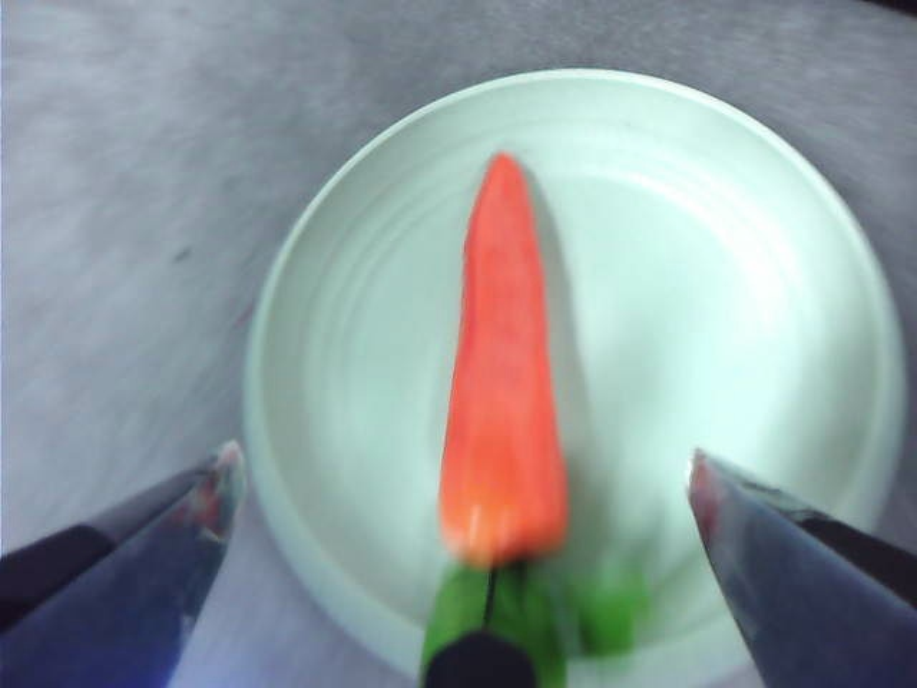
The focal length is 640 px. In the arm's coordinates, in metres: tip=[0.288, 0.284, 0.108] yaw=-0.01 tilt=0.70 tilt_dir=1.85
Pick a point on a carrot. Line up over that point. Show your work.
Carrot: pixel (502, 386)
Where the gripper would land: (508, 485)
Error right in the image: about -0.001 m
Error up in the image: about 0.029 m
Image right, in the arm's axes = (cos(yaw), sin(yaw)) = (cos(-0.01), sin(-0.01)) = (1.000, -0.010)
Image up, in the arm's axes = (-sin(yaw), cos(yaw)) = (0.010, 1.000)
Move = error right * image right + error up * image up = -0.001 * (1.000, -0.010) + 0.029 * (0.010, 1.000) = (-0.001, 0.029) m
Target = tip + move = (0.288, 0.284) + (-0.001, 0.029) = (0.287, 0.313) m
Length of the move = sqrt((-0.001)^2 + 0.029^2) = 0.029 m
Lined up already (within 0.02 m)? 0.029 >= 0.02, so no
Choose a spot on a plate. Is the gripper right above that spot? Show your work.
Plate: pixel (717, 287)
Where the gripper would land: (508, 485)
Error right in the image: about 0.064 m
Error up in the image: about 0.066 m
Image right, in the arm's axes = (cos(yaw), sin(yaw)) = (cos(-0.01), sin(-0.01)) = (1.000, -0.010)
Image up, in the arm's axes = (-sin(yaw), cos(yaw)) = (0.010, 1.000)
Move = error right * image right + error up * image up = 0.064 * (1.000, -0.010) + 0.066 * (0.010, 1.000) = (0.065, 0.065) m
Target = tip + move = (0.288, 0.284) + (0.065, 0.065) = (0.353, 0.349) m
Length of the move = sqrt(0.065^2 + 0.065^2) = 0.092 m
Lined up (within 0.02 m)? 0.092 >= 0.02, so no
